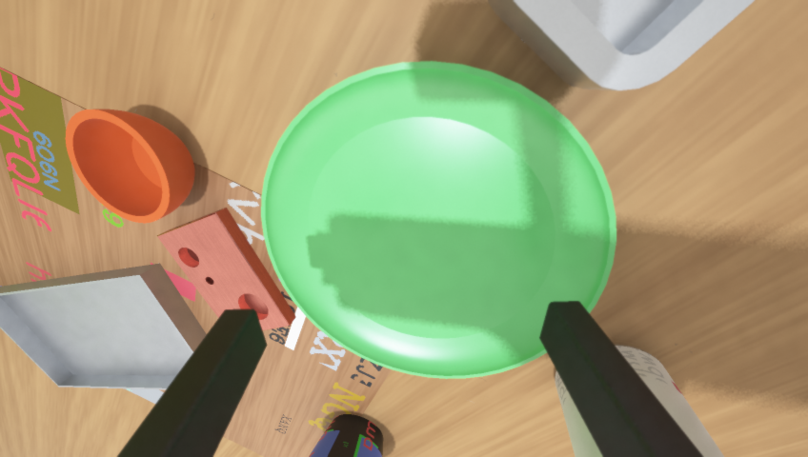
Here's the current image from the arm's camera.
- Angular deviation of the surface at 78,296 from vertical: 90°
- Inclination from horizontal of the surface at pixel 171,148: 76°
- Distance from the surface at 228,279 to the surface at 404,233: 11.6cm
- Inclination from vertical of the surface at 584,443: 0°
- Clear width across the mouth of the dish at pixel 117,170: 4.7cm
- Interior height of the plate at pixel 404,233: 1.1cm
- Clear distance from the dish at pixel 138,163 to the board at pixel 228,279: 1.1cm
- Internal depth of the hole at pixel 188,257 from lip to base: 0.6cm
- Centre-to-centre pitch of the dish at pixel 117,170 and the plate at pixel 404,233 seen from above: 14.9cm
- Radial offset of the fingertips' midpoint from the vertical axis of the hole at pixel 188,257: 14.3cm
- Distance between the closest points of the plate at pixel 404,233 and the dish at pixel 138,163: 4.1cm
